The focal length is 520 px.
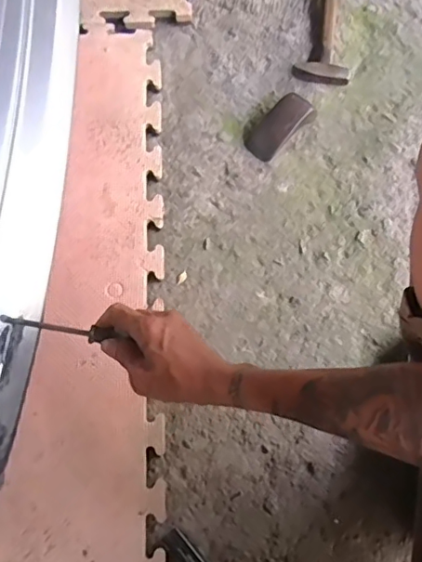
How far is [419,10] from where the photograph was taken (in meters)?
0.897

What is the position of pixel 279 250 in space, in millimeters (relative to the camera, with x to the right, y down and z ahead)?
(101, -44, 765)

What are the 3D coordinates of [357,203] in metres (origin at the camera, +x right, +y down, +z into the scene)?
(0.220, -0.115, 0.781)

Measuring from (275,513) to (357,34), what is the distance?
2.525 feet

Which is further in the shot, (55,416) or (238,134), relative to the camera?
(238,134)

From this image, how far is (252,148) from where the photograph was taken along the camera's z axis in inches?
32.69

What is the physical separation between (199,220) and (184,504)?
399mm

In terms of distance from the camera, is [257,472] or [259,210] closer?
[257,472]

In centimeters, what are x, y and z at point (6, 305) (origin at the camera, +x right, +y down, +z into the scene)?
(-19.8, 2.5, 52.6)

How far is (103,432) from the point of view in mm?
666

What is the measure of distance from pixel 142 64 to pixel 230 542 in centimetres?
71.7

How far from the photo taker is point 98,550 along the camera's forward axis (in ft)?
2.002

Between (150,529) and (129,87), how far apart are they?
64.3 cm

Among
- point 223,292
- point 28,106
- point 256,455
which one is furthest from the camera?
point 223,292

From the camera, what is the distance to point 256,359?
702 mm

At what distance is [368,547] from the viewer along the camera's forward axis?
1.988ft

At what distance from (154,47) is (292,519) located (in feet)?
2.485

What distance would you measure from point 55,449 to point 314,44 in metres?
0.732

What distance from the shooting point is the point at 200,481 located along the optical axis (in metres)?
0.655

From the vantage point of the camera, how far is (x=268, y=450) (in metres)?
0.661

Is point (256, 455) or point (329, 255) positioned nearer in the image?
point (256, 455)

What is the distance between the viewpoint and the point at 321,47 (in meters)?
0.860

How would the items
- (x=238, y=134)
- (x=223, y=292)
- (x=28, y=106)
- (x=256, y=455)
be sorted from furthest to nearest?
1. (x=238, y=134)
2. (x=223, y=292)
3. (x=256, y=455)
4. (x=28, y=106)
